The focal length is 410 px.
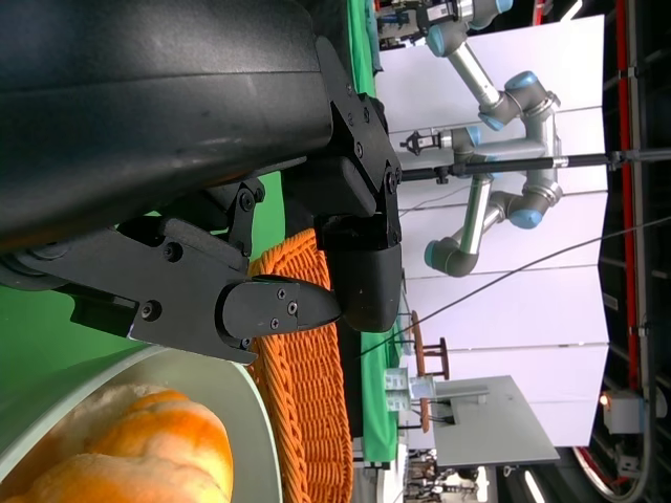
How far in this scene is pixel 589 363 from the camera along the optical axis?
81.59 inches

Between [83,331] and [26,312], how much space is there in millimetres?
35

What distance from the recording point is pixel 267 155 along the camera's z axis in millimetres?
80

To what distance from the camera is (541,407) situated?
219.1 centimetres

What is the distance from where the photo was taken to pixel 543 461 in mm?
1202

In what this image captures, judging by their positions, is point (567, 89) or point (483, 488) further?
point (483, 488)

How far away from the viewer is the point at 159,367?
0.536ft

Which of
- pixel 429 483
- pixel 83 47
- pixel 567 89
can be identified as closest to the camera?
pixel 83 47

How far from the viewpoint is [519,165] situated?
837 mm

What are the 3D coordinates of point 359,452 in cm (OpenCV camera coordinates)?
(4.1, 48.2, 98.9)

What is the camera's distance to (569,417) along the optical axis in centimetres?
220.3

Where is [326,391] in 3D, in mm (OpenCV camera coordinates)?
(-17, 154, 455)

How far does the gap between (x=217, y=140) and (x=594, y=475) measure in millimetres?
6259

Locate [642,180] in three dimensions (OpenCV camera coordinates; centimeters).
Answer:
(293.4, -70.5, 396.6)

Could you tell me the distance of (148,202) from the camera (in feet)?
0.219

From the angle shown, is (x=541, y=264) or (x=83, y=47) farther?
(x=541, y=264)

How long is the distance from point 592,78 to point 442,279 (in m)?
1.154

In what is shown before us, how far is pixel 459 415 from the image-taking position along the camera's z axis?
57.60 inches

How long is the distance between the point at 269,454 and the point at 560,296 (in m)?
2.192

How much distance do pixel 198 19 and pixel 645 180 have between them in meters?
4.967

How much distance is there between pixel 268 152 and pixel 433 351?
1.249 meters

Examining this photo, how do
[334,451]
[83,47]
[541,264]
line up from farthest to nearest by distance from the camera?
[541,264] > [334,451] > [83,47]

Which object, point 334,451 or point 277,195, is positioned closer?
point 334,451
